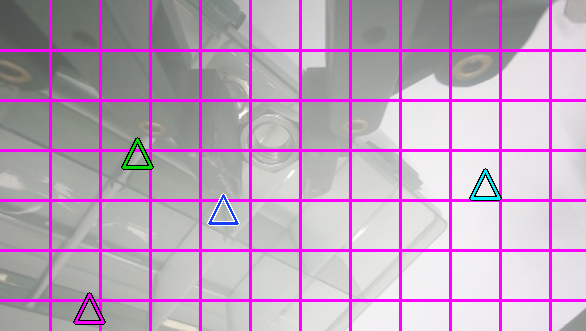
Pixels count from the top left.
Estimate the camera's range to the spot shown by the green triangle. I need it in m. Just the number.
0.103
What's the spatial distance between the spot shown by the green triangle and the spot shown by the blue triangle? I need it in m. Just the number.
0.051
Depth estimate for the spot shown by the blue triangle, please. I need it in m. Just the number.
0.142
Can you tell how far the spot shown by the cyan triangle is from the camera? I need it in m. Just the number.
0.220
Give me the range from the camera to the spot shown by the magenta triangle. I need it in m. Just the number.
0.131
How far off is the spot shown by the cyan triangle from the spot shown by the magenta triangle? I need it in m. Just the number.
0.253
